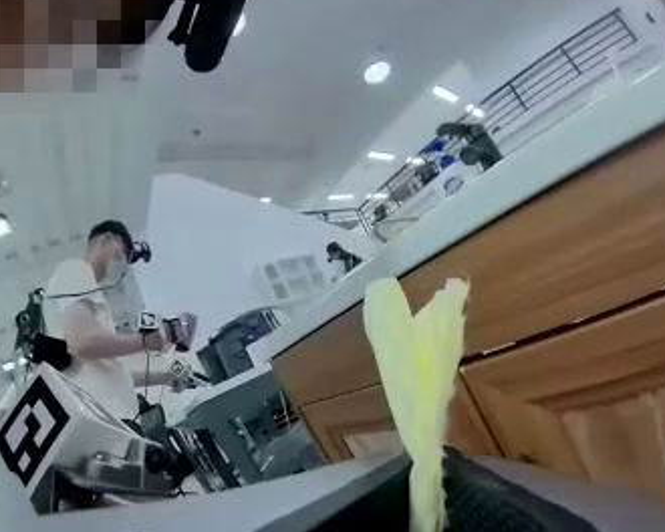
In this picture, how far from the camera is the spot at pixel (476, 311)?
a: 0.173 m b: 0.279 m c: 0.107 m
a
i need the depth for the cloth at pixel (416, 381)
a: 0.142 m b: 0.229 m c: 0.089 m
c
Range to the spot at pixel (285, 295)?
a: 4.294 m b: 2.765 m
a
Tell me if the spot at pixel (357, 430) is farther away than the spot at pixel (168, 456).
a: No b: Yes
a
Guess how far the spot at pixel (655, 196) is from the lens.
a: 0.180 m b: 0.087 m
b
